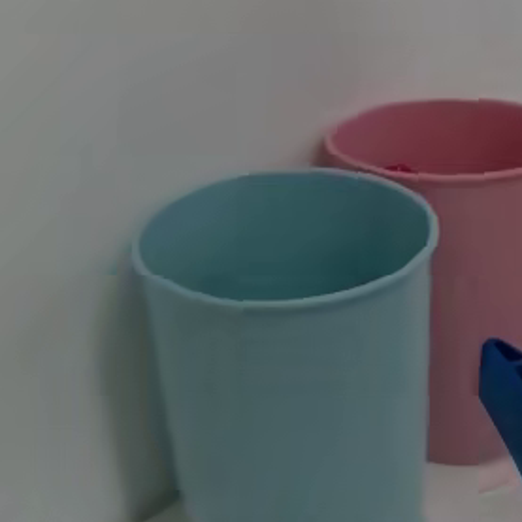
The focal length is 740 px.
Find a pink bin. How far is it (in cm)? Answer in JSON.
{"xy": [500, 189], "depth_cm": 44.0}
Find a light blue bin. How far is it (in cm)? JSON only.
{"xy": [293, 349], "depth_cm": 34.2}
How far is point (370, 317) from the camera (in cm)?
34.4
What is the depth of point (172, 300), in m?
0.357
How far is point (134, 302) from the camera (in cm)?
46.9
